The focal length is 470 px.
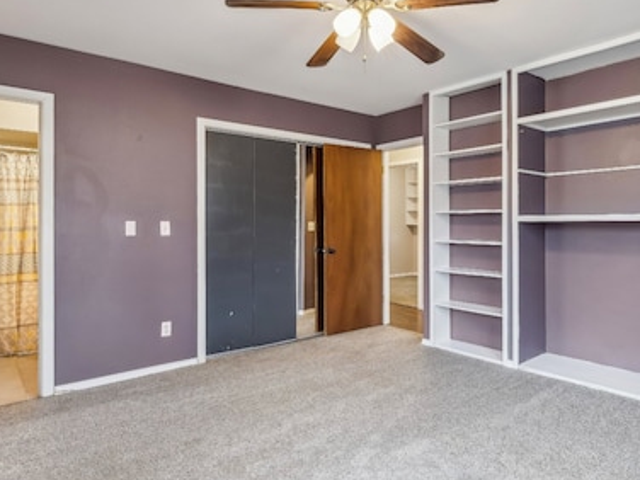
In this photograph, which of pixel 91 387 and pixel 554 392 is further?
pixel 91 387

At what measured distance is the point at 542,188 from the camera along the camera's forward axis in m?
3.68

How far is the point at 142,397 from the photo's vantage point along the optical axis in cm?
335

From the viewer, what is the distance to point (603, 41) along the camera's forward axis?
288 centimetres

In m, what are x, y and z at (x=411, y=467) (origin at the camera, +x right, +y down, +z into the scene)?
(0.45, 1.09, 2.21)

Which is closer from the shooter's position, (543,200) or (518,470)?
(518,470)

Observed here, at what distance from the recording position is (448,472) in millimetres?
2142

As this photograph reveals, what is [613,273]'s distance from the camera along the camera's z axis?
10.8 ft

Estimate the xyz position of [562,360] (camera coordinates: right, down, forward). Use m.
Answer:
(2.00, 0.98, 3.59)

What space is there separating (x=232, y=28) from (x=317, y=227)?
7.98 ft

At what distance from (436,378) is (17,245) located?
3885 mm

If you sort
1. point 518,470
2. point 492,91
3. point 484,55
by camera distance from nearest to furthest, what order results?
point 518,470 → point 484,55 → point 492,91

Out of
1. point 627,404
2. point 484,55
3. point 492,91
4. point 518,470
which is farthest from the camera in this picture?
point 492,91

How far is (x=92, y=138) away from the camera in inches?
142

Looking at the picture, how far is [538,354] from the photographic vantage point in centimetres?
373

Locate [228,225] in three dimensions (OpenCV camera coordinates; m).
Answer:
(-0.78, -0.13, 4.32)

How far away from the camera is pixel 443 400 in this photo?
9.84 ft

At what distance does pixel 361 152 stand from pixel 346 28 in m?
2.93

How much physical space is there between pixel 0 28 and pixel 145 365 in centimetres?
248

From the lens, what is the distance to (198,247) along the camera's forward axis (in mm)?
4080

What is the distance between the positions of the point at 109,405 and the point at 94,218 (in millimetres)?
1314

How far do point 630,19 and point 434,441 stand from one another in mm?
2721
